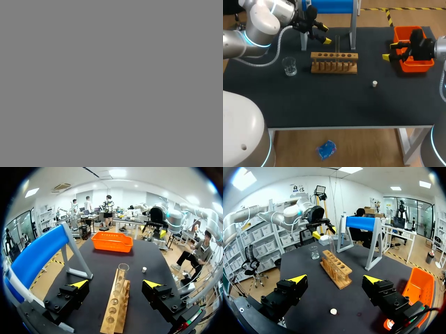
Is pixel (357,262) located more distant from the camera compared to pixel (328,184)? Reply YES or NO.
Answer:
NO
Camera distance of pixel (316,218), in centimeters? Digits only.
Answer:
37
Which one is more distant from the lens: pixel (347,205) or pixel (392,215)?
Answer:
pixel (392,215)
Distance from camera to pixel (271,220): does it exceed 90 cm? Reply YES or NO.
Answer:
NO
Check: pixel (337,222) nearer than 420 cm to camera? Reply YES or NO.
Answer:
YES
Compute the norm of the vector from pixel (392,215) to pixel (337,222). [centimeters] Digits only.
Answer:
399
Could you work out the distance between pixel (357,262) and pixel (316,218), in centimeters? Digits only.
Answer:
35
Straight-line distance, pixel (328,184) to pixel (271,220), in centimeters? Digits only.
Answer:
272
